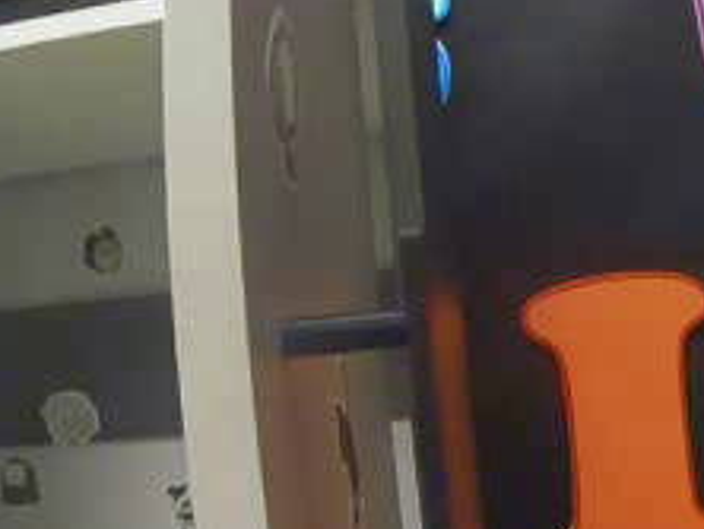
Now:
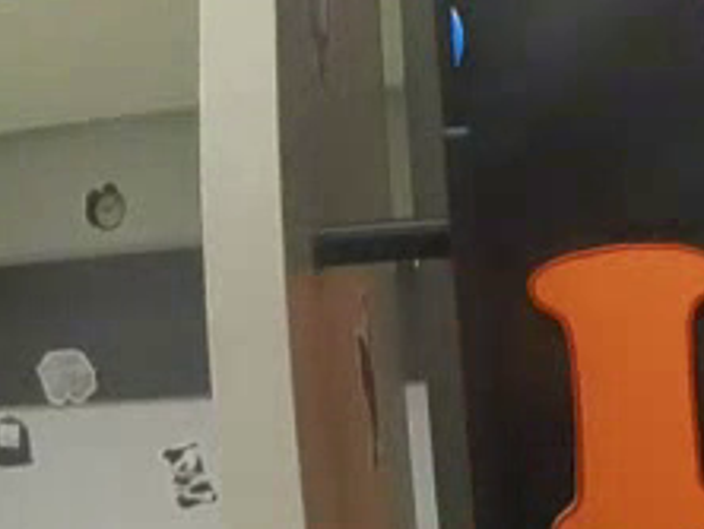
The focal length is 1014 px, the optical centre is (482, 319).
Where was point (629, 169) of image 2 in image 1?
[617, 198]
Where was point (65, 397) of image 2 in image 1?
[69, 436]
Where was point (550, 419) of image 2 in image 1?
[545, 447]
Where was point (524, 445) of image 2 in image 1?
[520, 472]
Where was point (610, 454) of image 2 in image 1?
[605, 480]
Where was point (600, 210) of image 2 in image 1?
[591, 239]
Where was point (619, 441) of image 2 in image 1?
[614, 467]
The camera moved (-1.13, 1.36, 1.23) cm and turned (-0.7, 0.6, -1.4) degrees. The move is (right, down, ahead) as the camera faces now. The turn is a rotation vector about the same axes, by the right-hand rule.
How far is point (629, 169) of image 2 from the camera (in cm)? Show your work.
Same point in image 1: (617, 198)
Lens distortion: too large to triangulate
Depth ≈ 63.1 cm
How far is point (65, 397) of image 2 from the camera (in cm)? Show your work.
Same point in image 1: (69, 436)
Lens distortion: too large to triangulate
Depth ≈ 50.9 cm
